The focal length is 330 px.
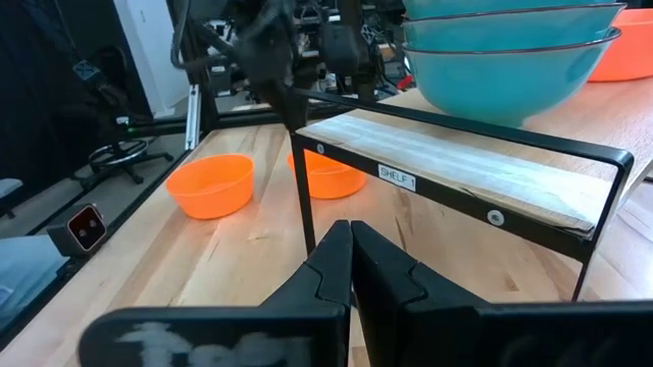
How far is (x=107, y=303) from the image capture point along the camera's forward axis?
0.324m

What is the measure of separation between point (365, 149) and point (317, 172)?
0.674ft

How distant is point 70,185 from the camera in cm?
250.3

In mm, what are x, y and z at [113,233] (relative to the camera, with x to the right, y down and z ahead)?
(-279, 65, 432)

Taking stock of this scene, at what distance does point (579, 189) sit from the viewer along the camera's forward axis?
6.08 inches

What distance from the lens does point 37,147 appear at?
2.215 meters

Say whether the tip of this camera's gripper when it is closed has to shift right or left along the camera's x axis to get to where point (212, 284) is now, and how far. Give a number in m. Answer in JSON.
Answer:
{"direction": "left", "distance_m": 0.123}

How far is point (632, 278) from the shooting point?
0.278m

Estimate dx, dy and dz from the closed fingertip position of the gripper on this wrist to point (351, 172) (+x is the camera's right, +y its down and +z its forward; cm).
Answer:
(2.2, -3.4, 32.4)

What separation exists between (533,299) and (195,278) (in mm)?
313

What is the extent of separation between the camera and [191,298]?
317 mm

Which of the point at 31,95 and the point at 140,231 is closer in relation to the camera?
the point at 140,231

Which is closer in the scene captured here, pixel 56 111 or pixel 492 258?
pixel 492 258

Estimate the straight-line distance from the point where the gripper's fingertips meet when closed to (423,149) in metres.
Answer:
0.124

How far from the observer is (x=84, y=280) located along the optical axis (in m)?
0.357

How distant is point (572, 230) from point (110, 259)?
437mm

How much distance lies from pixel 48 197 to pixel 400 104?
9.599 feet

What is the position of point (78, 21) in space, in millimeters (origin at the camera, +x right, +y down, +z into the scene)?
(-1814, -1189, 2398)

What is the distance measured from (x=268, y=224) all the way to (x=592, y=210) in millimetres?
327

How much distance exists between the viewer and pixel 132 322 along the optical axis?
0.108 feet

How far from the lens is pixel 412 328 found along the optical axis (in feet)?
0.188

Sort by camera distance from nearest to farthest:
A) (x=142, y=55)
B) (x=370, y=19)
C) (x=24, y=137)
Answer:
(x=370, y=19) → (x=24, y=137) → (x=142, y=55)

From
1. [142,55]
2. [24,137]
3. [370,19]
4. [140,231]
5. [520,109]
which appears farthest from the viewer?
[142,55]

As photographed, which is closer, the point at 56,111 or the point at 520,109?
the point at 520,109

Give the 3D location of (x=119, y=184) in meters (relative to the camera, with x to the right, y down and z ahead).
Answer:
(-1.479, -0.003, 2.360)

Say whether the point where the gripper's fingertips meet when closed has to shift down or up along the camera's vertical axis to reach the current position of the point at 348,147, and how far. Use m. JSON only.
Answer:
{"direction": "up", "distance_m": 0.045}

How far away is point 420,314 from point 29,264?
511mm
